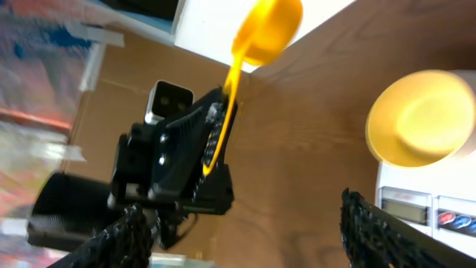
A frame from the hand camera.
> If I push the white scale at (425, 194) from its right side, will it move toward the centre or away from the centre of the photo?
toward the centre
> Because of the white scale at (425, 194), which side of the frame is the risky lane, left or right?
right
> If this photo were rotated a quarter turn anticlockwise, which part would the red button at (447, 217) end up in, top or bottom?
top
